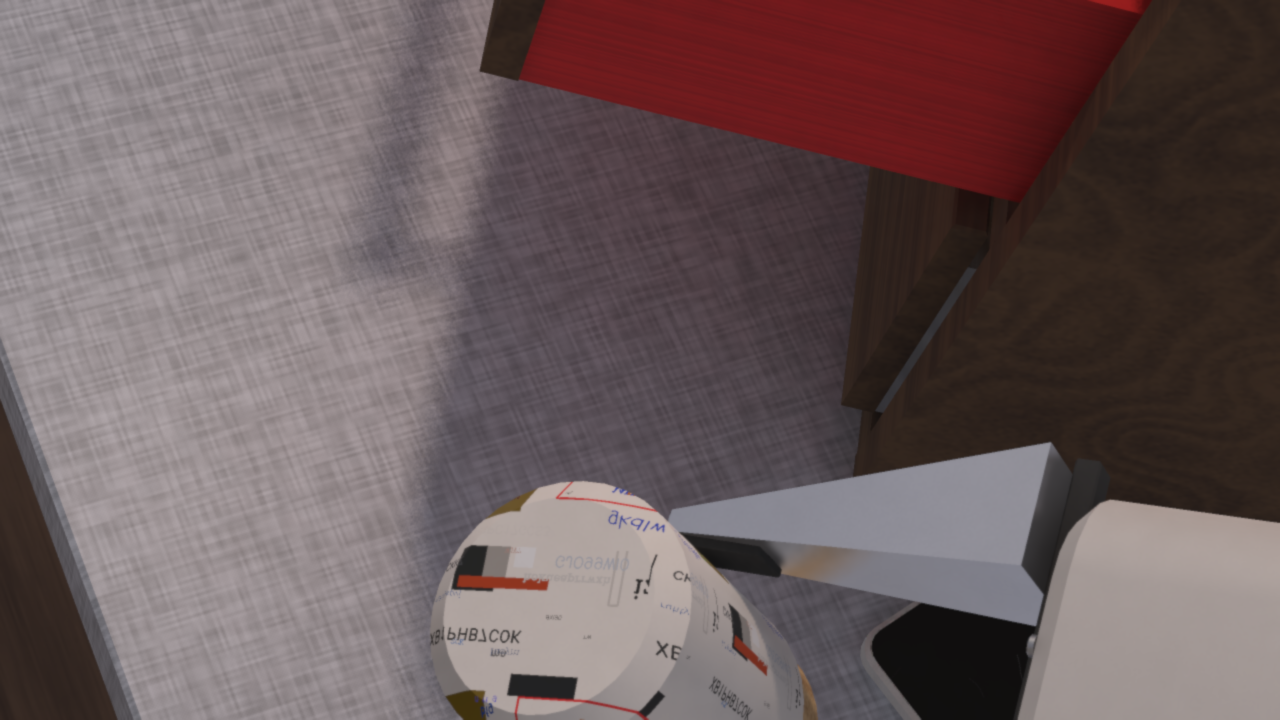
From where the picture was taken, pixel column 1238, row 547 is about 0.600 metres away.
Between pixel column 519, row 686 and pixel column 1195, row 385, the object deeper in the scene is pixel column 1195, row 385.
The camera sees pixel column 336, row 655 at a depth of 0.958 metres.
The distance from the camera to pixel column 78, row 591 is 0.965 metres.
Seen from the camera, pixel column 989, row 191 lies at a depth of 0.899 metres.
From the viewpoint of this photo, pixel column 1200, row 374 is 0.924 metres away.
